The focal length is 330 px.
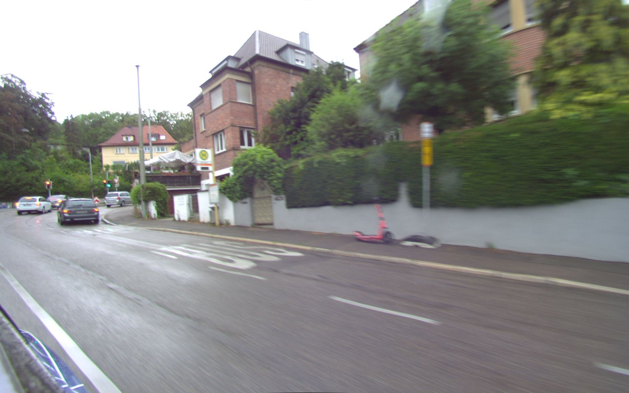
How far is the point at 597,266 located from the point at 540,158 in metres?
2.22

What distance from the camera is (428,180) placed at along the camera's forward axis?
27.5 ft

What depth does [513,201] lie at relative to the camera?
7.13m

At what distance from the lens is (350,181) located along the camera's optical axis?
9833 millimetres

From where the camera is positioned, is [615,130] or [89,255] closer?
[615,130]

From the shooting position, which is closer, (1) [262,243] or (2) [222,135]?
(1) [262,243]

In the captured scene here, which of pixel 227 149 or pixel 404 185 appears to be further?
pixel 227 149

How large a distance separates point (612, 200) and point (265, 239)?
328 inches

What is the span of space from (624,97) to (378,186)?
532cm

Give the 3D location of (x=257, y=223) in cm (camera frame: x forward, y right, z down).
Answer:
(1328, -214, 112)

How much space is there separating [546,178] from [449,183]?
6.27ft

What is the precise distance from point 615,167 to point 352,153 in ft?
19.6

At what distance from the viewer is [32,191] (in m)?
54.7

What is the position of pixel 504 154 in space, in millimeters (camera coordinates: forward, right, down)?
(7235, 4320, -874)

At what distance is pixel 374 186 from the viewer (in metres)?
9.40

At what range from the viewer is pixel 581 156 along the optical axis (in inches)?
252

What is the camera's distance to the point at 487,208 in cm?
757

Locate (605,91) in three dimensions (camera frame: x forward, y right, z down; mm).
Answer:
(6277, 5682, -1932)

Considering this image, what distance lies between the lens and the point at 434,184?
27.1 feet

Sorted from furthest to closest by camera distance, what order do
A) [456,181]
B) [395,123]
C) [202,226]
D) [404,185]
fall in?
[202,226]
[395,123]
[404,185]
[456,181]

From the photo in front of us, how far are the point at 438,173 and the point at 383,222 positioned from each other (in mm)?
1810

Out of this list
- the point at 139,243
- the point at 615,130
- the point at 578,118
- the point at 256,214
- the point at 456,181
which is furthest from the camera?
the point at 256,214

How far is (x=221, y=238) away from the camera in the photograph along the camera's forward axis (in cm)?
1139
